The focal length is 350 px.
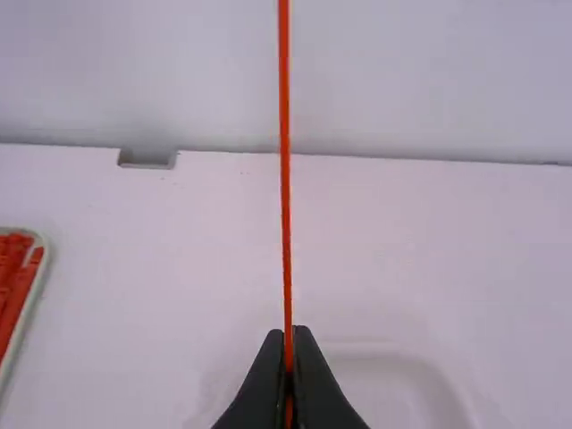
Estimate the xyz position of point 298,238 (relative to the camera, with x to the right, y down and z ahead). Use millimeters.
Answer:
(12, 21, 374)

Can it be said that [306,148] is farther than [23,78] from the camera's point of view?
Yes

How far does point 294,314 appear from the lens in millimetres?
325

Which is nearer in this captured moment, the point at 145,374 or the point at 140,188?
the point at 145,374

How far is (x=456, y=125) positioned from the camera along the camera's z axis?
45.2 centimetres

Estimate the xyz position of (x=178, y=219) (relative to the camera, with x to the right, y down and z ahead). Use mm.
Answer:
(-115, 1, 369)

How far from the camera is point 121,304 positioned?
310 mm

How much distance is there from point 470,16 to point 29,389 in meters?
0.506

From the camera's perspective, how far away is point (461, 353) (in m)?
0.322

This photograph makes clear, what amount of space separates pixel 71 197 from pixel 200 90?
17.9cm

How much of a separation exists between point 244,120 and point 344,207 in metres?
0.158

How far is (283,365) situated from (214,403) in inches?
9.44

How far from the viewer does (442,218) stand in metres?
0.415

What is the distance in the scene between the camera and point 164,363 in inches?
11.30

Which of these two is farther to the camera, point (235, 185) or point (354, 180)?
point (354, 180)

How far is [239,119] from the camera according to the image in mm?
418

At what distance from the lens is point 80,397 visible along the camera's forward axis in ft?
0.872

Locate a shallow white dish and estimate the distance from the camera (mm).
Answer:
(419, 374), 284 mm
